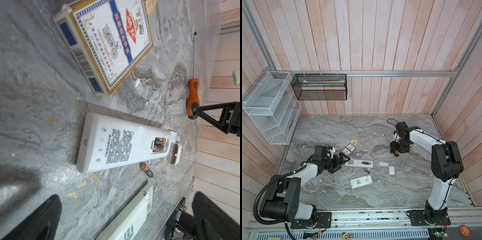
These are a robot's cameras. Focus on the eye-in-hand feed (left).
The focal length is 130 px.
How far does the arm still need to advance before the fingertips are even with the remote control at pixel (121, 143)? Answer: 0.055 metres
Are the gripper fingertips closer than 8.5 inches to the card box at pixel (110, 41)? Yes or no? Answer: yes
